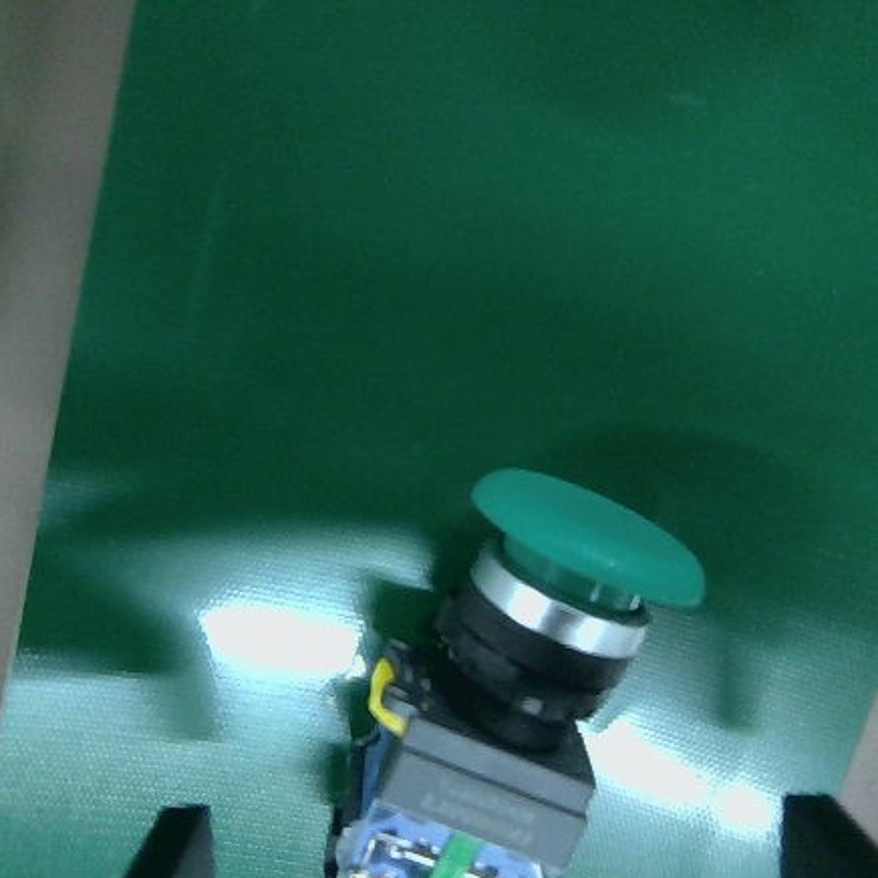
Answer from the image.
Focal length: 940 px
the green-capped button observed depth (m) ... 0.134
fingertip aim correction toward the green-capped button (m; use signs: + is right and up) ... [0.010, 0.052]
